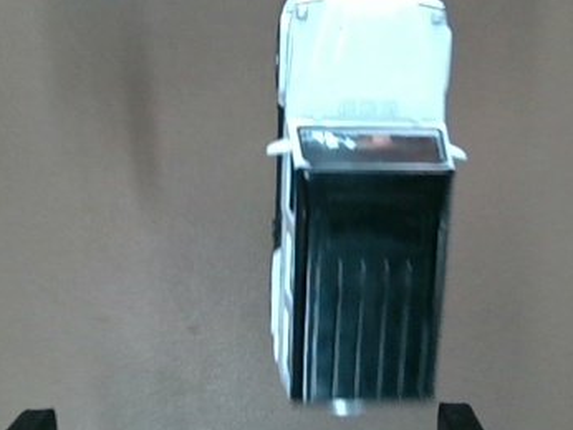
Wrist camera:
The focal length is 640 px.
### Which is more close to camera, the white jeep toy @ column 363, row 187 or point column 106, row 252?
The white jeep toy @ column 363, row 187

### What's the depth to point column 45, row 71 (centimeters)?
20.7 centimeters

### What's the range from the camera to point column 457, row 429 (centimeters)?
13.7 centimeters

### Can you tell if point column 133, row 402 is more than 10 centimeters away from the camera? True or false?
True

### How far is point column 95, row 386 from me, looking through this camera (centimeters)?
24.0 centimeters

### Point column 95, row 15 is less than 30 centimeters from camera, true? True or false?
True

